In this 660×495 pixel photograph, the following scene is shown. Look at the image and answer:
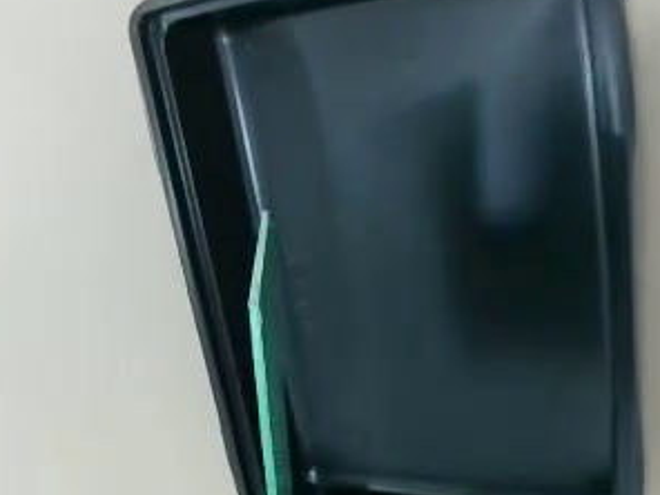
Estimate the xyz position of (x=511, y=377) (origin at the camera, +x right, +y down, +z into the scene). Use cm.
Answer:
(5.7, 4.0, 24.4)

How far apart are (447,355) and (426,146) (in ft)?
0.219

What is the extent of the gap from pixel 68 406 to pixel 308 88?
189mm

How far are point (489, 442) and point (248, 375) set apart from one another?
82 mm

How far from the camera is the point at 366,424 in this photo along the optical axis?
0.896ft

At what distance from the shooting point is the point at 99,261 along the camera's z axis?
12.11 inches

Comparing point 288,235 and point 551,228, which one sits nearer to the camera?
point 551,228

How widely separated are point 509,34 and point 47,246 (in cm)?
20.2

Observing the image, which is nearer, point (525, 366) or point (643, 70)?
point (643, 70)

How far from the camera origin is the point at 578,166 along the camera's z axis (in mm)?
217

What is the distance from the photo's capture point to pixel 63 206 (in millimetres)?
308

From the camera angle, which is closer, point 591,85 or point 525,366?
point 591,85

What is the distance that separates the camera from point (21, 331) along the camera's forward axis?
1.120 ft

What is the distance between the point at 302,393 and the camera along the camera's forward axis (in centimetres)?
28.1

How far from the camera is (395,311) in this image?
25.6 cm

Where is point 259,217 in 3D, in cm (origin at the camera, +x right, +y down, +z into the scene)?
(-2.3, -1.0, 26.4)

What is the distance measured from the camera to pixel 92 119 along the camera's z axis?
28.9 centimetres

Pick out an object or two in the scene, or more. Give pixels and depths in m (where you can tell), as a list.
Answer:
- BCB (266, 393)
- ESD tray (476, 235): 0.237 m
